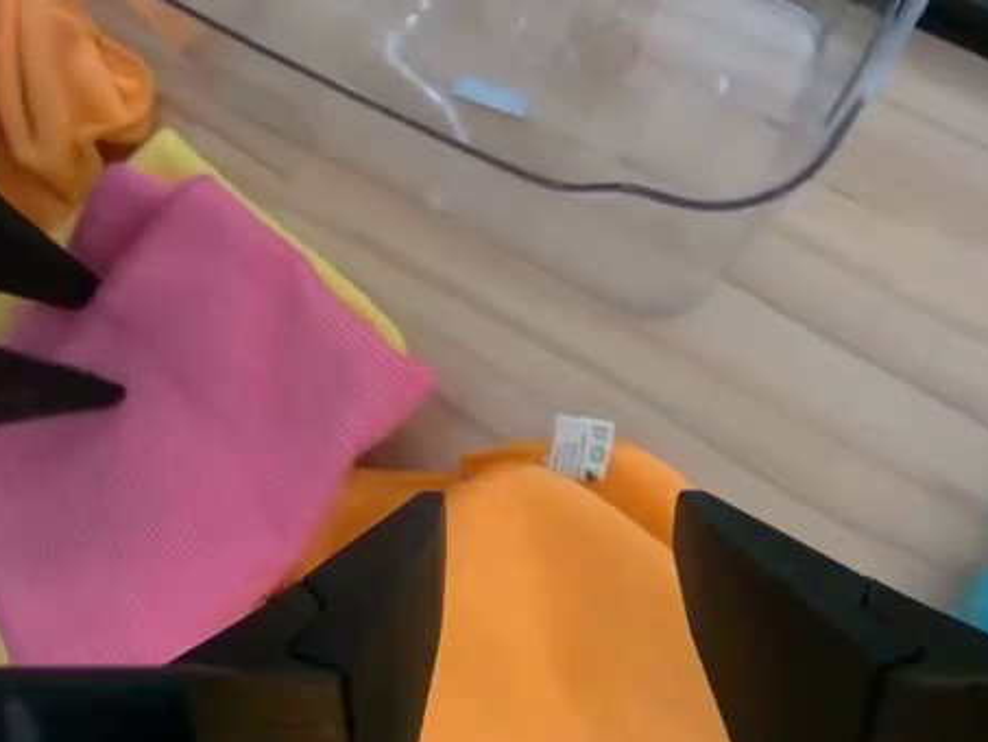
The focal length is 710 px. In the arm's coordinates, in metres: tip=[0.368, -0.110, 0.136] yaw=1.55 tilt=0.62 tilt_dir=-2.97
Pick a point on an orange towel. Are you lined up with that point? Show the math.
Orange towel: pixel (570, 701)
Going straight down, the gripper lands at: (590, 544)
Gap right in the picture ~ -0.007 m
Gap up in the picture ~ -0.045 m
Picture right, in the arm's axes = (cos(yaw), sin(yaw)) = (cos(1.55), sin(1.55)) = (0.021, 1.000)
Picture up, in the arm's axes = (-sin(yaw), cos(yaw)) = (-1.000, 0.021)
Move = gap right * picture right + gap up * picture up = -0.007 * (0.021, 1.000) + (-0.045) * (-1.000, 0.021) = (0.045, -0.008) m
Target = tip + move = (0.368, -0.110) + (0.045, -0.008) = (0.413, -0.118) m
Distance to move = sqrt(0.045**2 + (-0.008)**2) = 0.046 m
Lined up (within 0.02 m)? 0.046 >= 0.02, so no
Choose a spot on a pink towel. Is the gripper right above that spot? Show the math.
Pink towel: pixel (129, 513)
Going straight down, the gripper lands at: (590, 544)
Gap right in the picture ~ -0.149 m
Gap up in the picture ~ 0.010 m
Picture right, in the arm's axes = (cos(yaw), sin(yaw)) = (cos(1.55), sin(1.55)) = (0.021, 1.000)
Picture up, in the arm's axes = (-sin(yaw), cos(yaw)) = (-1.000, 0.021)
Move = gap right * picture right + gap up * picture up = -0.149 * (0.021, 1.000) + 0.010 * (-1.000, 0.021) = (-0.013, -0.149) m
Target = tip + move = (0.368, -0.110) + (-0.013, -0.149) = (0.355, -0.259) m
Distance to move = sqrt((-0.013)**2 + (-0.149)**2) = 0.150 m
Lined up (within 0.02 m)? 0.150 >= 0.02, so no
